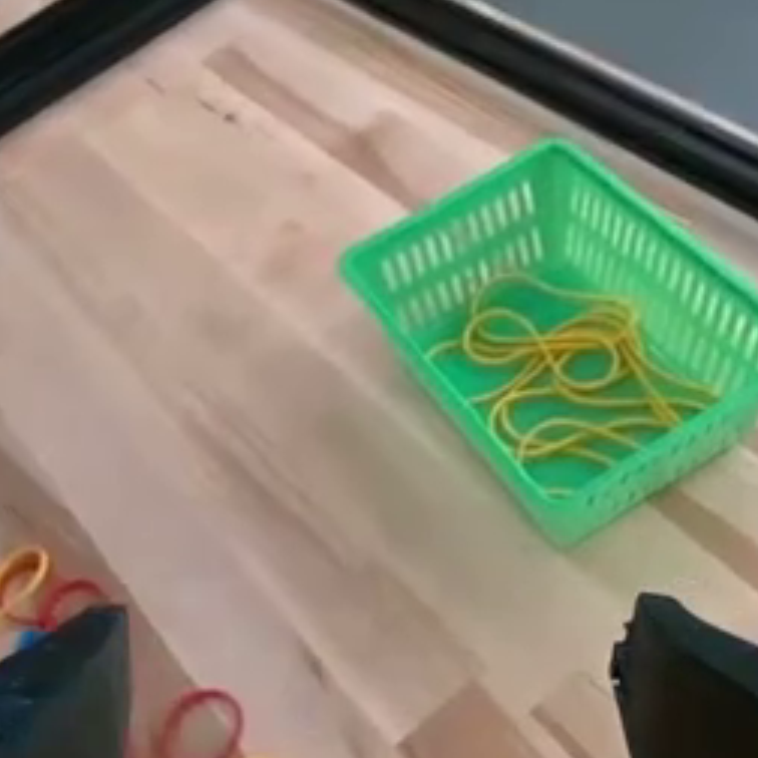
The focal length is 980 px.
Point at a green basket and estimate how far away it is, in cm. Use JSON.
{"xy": [551, 221], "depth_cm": 43.2}
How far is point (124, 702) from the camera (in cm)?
10.2
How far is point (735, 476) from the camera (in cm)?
37.1
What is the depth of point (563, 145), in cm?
40.8
